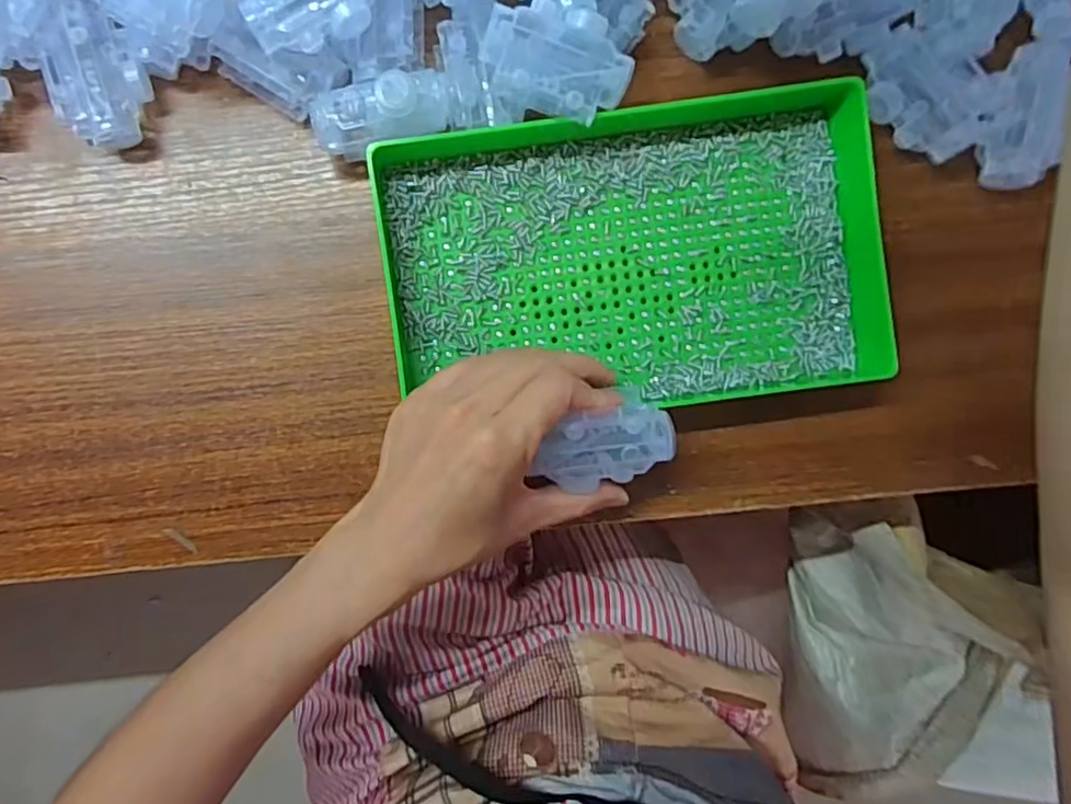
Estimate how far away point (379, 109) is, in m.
0.316
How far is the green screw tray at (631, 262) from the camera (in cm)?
34.0
